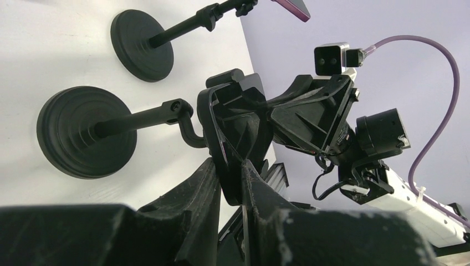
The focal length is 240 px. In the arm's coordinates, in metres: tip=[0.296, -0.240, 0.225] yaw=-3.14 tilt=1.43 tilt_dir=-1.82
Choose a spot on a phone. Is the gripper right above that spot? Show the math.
Phone: pixel (297, 11)
Where the gripper would land: (57, 189)
Gap right in the image ≈ 0.066 m
Gap up in the image ≈ 0.177 m
Image right, in the arm's axes = (cos(yaw), sin(yaw)) = (cos(-3.14), sin(-3.14)) = (-1.000, -0.002)
Image up, in the arm's axes = (-sin(yaw), cos(yaw)) = (0.002, -1.000)
Move = gap right × image right + gap up × image up = 0.066 × (-1.000, -0.002) + 0.177 × (0.002, -1.000) = (-0.066, -0.177) m
Target = tip + move = (0.296, -0.240) + (-0.066, -0.177) = (0.230, -0.417) m
Length of the move = √((-0.066)² + (-0.177)²) = 0.189 m
Lined up (within 0.02 m)? 0.189 ≥ 0.02, so no
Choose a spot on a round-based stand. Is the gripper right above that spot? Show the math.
Round-based stand: pixel (88, 156)
Where the gripper would land: (57, 189)
Gap right in the image ≈ 0.016 m
Gap up in the image ≈ 0.039 m
Image right, in the arm's axes = (cos(yaw), sin(yaw)) = (cos(-3.14), sin(-3.14)) = (-1.000, -0.002)
Image up, in the arm's axes = (-sin(yaw), cos(yaw)) = (0.002, -1.000)
Move = gap right × image right + gap up × image up = 0.016 × (-1.000, -0.002) + 0.039 × (0.002, -1.000) = (-0.016, -0.039) m
Target = tip + move = (0.296, -0.240) + (-0.016, -0.039) = (0.280, -0.279) m
Length of the move = √((-0.016)² + (-0.039)²) = 0.042 m
Lined up (within 0.02 m)? 0.042 ≥ 0.02, so no
